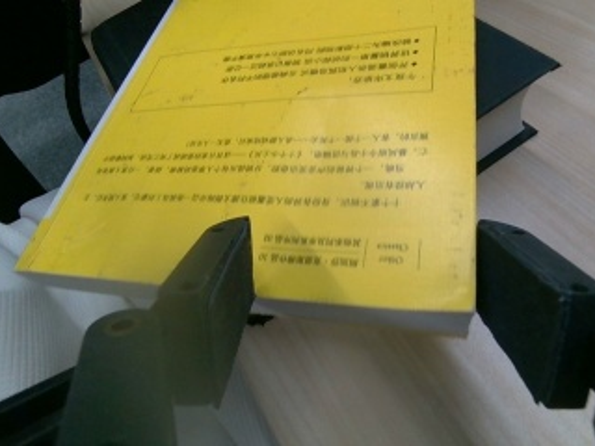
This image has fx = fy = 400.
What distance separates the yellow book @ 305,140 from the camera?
0.133 m
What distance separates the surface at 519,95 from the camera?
0.145 m
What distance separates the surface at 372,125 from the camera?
0.128 m
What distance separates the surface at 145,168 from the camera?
0.146 m
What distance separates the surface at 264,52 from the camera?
0.163 m
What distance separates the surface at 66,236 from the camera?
0.131 m
